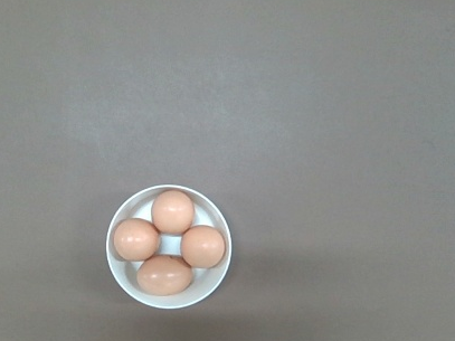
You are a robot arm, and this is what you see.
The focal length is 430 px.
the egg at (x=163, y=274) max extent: 5 centimetres
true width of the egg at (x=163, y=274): 4 centimetres
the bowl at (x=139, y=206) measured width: 12 centimetres
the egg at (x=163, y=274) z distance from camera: 42 centimetres
